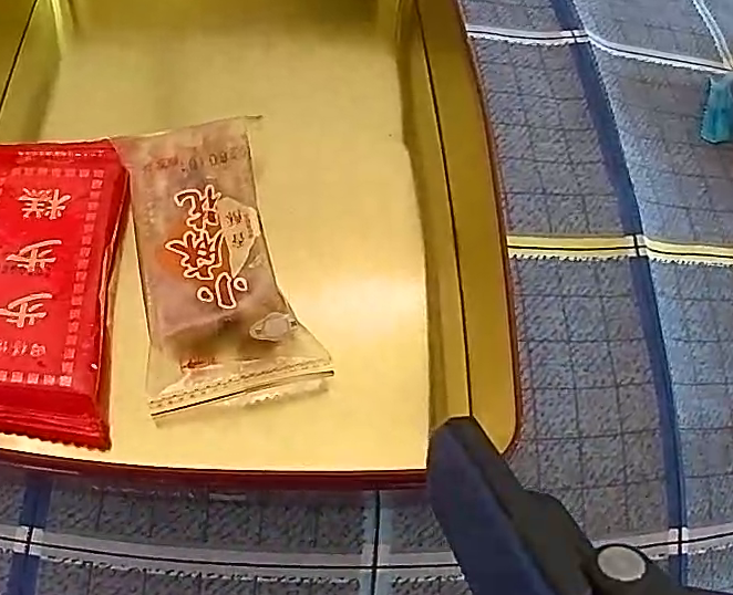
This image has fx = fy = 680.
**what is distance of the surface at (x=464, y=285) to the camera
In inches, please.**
8.7 in.

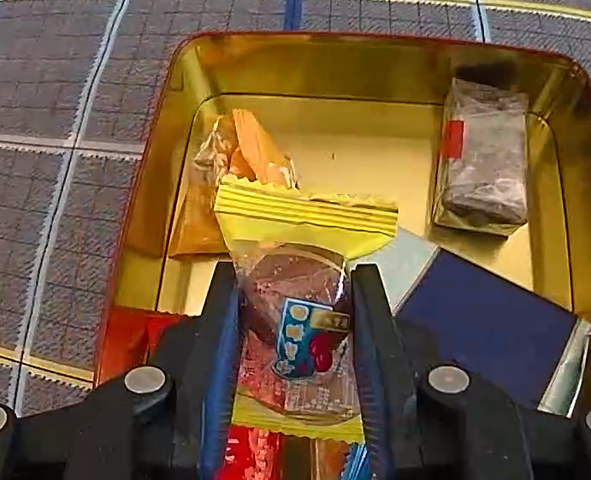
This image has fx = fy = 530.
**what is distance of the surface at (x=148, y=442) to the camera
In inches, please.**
2.9 in.

